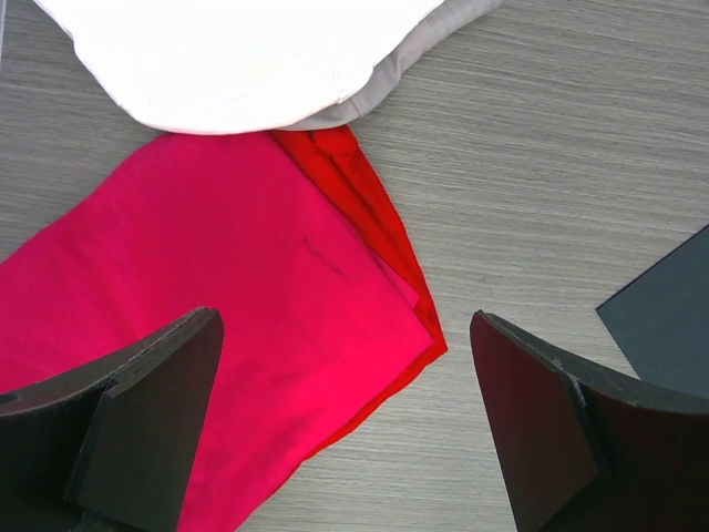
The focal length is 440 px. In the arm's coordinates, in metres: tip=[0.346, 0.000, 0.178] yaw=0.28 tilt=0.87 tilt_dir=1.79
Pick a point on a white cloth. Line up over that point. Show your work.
White cloth: at (203, 67)
Spot straight below the gripper: (334, 295)
Error right in the image ≈ -0.080 m
Error up in the image ≈ 0.141 m
Image right, in the arm's axes = (cos(yaw), sin(yaw)) = (cos(0.28), sin(0.28)) = (0.961, 0.276)
Image up, in the arm's axes = (-sin(yaw), cos(yaw)) = (-0.276, 0.961)
Move = error right · image right + error up · image up = -0.080 · (0.961, 0.276) + 0.141 · (-0.276, 0.961) = (-0.116, 0.113) m
Goal = tip + move = (0.346, 0.000) + (-0.116, 0.113) = (0.230, 0.113) m
Length of the move = √((-0.116)² + 0.113²) = 0.162 m
Lined up before the move (within 0.02 m)? 0.162 ≥ 0.02, so no
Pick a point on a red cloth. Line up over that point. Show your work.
Red cloth: at (205, 221)
Spot straight below the gripper: (334, 295)
Error right in the image ≈ -0.082 m
Error up in the image ≈ 0.048 m
Image right, in the arm's axes = (cos(yaw), sin(yaw)) = (cos(0.28), sin(0.28)) = (0.961, 0.276)
Image up, in the arm's axes = (-sin(yaw), cos(yaw)) = (-0.276, 0.961)
Move = error right · image right + error up · image up = -0.082 · (0.961, 0.276) + 0.048 · (-0.276, 0.961) = (-0.092, 0.023) m
Goal = tip + move = (0.346, 0.000) + (-0.092, 0.023) = (0.254, 0.023) m
Length of the move = √((-0.092)² + 0.023²) = 0.095 m
Lined up before the move (within 0.02 m)? 0.095 ≥ 0.02, so no
